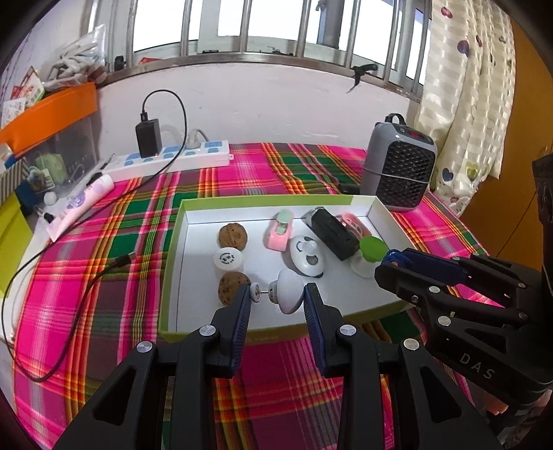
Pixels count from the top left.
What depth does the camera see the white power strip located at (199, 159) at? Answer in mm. 333
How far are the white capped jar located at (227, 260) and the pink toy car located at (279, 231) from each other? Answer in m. 0.061
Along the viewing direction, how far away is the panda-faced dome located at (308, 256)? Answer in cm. 19.1
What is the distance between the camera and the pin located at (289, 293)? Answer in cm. 10.8
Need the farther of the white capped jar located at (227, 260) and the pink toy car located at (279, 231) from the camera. pink toy car
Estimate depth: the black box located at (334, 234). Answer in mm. 218
